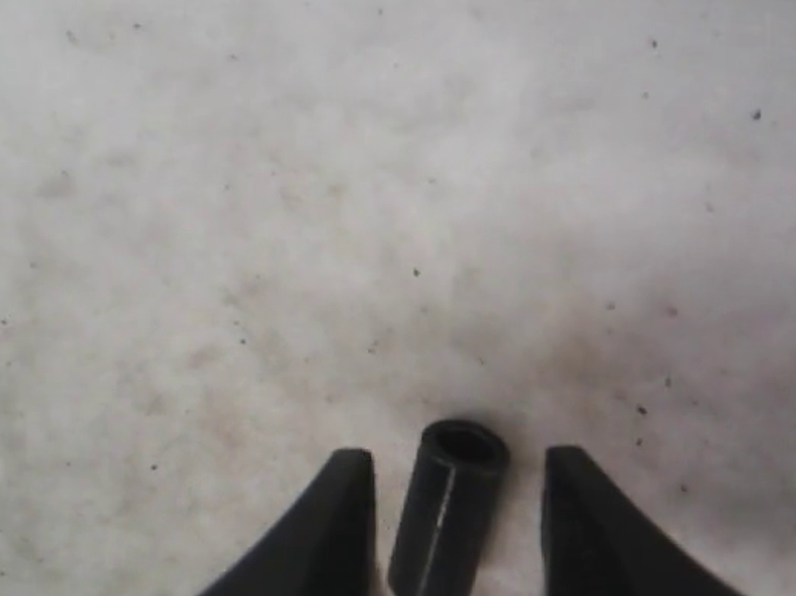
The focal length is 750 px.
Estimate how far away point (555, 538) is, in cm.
10.6
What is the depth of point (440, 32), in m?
0.136
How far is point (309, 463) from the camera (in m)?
0.165
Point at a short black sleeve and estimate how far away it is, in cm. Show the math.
Pixel: (447, 514)
Endpoints: (403, 505), (489, 528)
Size in the image = √((489 − 403)² + (528 − 505)²) = 89 px
Real size ≈ 1.8 cm
Depth = focal length × real size ÷ size in the image = 750 × 1.8 ÷ 89 = 15.2 cm
